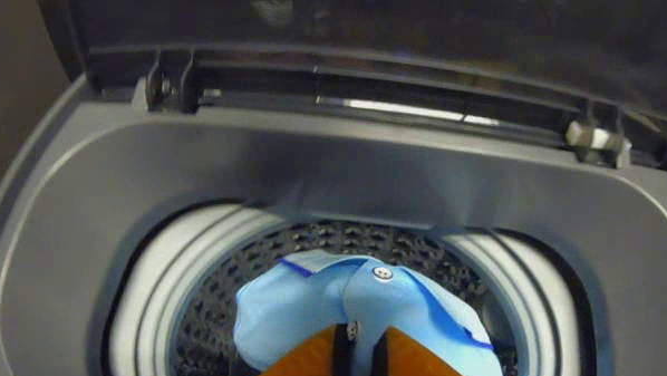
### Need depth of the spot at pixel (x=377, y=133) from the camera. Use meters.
0.166 metres

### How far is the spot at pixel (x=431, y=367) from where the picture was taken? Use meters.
0.106 metres

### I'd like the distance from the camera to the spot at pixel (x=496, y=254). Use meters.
0.202 metres

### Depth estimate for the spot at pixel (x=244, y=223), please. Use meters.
0.219 metres

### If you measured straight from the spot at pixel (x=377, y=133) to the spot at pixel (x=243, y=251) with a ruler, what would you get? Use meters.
0.115 metres

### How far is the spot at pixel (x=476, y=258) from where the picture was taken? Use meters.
0.202 metres

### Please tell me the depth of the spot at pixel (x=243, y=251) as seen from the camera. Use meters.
0.211 metres

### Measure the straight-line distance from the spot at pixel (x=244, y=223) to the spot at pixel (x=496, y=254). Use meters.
0.158 metres

